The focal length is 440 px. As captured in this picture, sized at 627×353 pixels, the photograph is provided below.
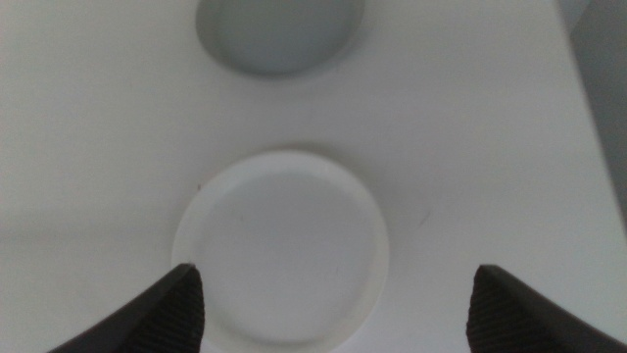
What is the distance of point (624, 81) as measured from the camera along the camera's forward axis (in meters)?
0.60

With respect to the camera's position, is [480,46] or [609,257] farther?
[480,46]

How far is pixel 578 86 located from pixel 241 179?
0.33 metres

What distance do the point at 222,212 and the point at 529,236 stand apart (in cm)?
27.1

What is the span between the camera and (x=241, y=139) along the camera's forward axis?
44.3 cm

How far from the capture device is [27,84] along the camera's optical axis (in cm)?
49.4

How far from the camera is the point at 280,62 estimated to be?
18.49 inches

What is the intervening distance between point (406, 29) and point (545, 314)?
1.368 feet

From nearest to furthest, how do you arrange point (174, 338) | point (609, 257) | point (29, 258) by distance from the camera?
point (174, 338) → point (609, 257) → point (29, 258)

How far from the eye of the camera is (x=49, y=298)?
41.3 cm

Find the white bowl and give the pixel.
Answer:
(282, 244)

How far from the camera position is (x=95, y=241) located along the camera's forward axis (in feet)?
1.39

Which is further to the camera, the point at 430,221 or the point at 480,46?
the point at 480,46

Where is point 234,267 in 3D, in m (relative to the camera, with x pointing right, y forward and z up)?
(-0.071, 0.397, -0.081)

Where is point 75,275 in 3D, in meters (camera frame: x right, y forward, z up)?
(-0.223, 0.417, -0.092)

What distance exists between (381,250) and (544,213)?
0.468 feet

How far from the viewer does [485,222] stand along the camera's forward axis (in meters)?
0.39

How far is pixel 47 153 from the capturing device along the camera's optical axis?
0.46m
